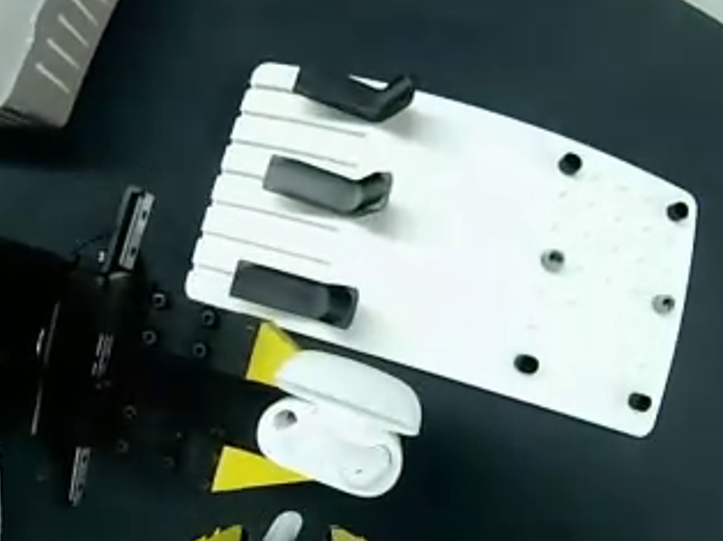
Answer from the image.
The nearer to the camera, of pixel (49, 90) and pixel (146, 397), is pixel (146, 397).
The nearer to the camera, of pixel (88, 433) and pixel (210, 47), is pixel (88, 433).
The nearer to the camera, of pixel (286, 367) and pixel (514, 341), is pixel (286, 367).
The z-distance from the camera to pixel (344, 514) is 26.3 centimetres.
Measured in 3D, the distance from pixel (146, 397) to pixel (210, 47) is 25.2 centimetres.
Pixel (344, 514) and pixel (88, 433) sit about 16.7 centimetres from each other.
